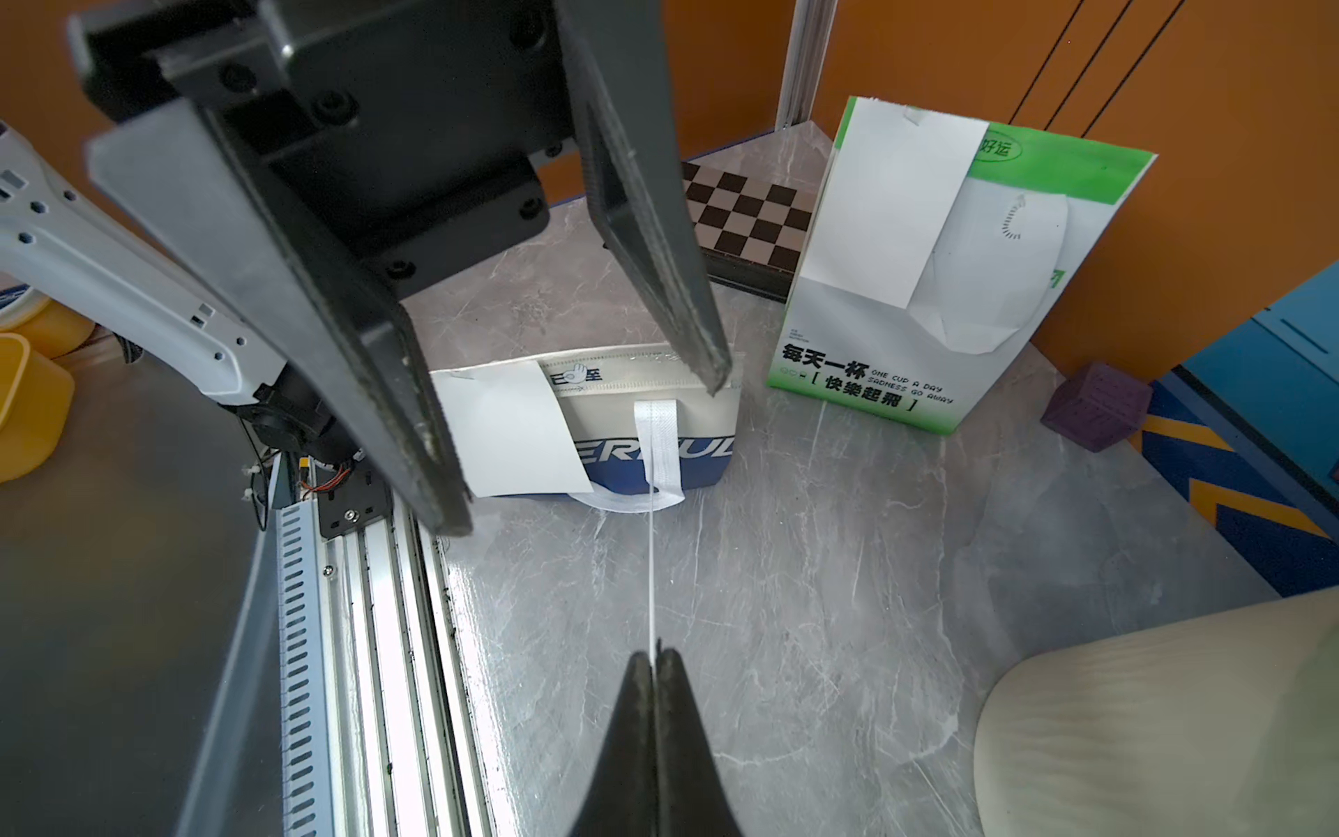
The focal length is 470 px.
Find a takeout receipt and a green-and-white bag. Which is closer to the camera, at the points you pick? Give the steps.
Takeout receipt: pixel (514, 430), depth ≈ 28.8 cm
Green-and-white bag: pixel (940, 347), depth ≈ 42.4 cm
Depths: 28.8 < 42.4
Closer to the camera: takeout receipt
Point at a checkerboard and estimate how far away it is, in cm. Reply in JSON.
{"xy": [747, 209], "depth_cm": 62.9}
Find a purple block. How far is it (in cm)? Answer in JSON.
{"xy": [1093, 405], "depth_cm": 46.2}
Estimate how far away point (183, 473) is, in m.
0.53
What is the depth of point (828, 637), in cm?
42.5
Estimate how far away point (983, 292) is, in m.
0.38
